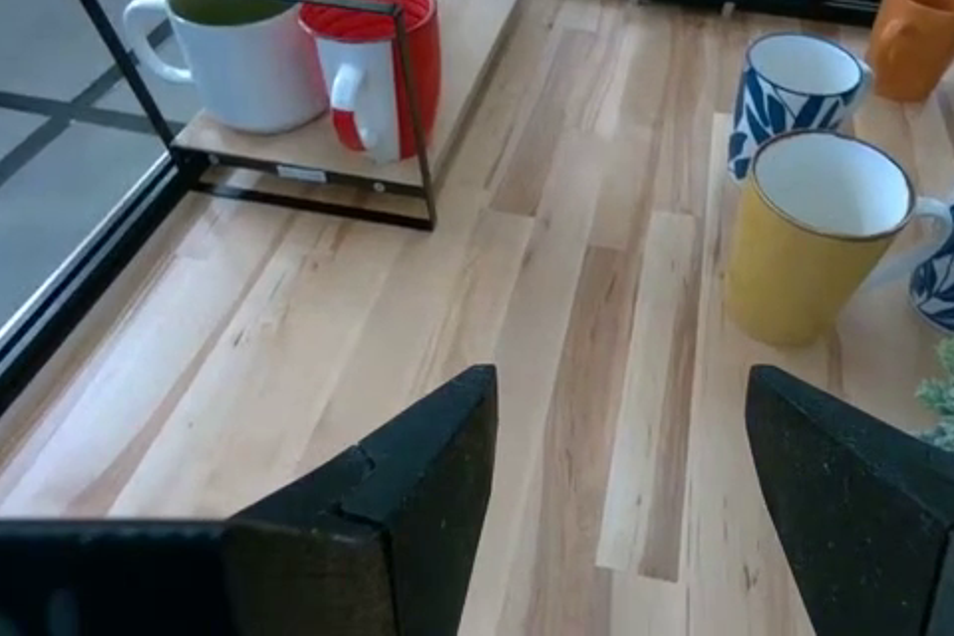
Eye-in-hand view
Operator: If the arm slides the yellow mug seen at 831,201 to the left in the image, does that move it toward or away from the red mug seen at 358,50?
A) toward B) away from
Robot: A) toward
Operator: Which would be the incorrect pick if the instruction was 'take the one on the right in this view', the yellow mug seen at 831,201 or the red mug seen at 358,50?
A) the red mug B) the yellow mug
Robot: A) the red mug
